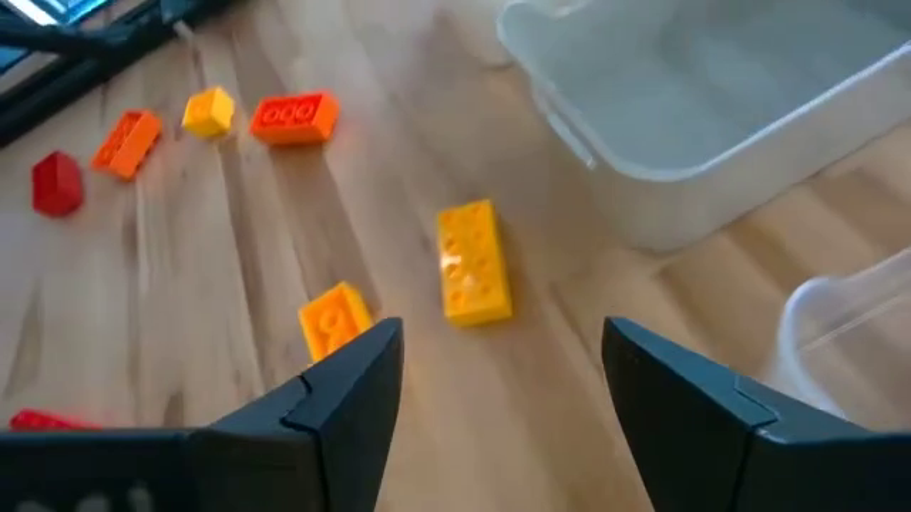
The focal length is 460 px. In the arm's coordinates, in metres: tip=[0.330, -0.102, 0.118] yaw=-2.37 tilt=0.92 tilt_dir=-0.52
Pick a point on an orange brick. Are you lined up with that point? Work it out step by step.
Orange brick: at (333, 317)
Going straight down, the gripper lands at: (578, 424)
Offset right in the picture ≈ -0.124 m
Offset up in the picture ≈ 0.059 m
Picture right, in the arm's axes = (cos(yaw), sin(yaw)) = (cos(-2.37), sin(-2.37)) = (-0.717, -0.697)
Picture up, in the arm's axes = (-sin(yaw), cos(yaw)) = (0.697, -0.717)
Move = offset right · picture right + offset up · picture up = -0.124 · (-0.717, -0.697) + 0.059 · (0.697, -0.717) = (0.130, 0.044) m
Goal = tip + move = (0.330, -0.102) + (0.130, 0.044) = (0.460, -0.058) m
Length of the move = √(0.130² + 0.044²) = 0.137 m
Lined up (within 0.02 m)? 0.137 ≥ 0.02, so no
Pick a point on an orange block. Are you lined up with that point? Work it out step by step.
Orange block: at (292, 118)
Going straight down, the gripper lands at: (578, 424)
Offset right in the picture ≈ -0.182 m
Offset up in the picture ≈ 0.224 m
Picture right, in the arm's axes = (cos(yaw), sin(yaw)) = (cos(-2.37), sin(-2.37)) = (-0.717, -0.697)
Picture up, in the arm's axes = (-sin(yaw), cos(yaw)) = (0.697, -0.717)
Move = offset right · picture right + offset up · picture up = -0.182 · (-0.717, -0.697) + 0.224 · (0.697, -0.717) = (0.287, -0.034) m
Goal = tip + move = (0.330, -0.102) + (0.287, -0.034) = (0.617, -0.136) m
Length of the move = √(0.287² + (-0.034)²) = 0.289 m
Lined up (within 0.02 m)? 0.289 ≥ 0.02, so no
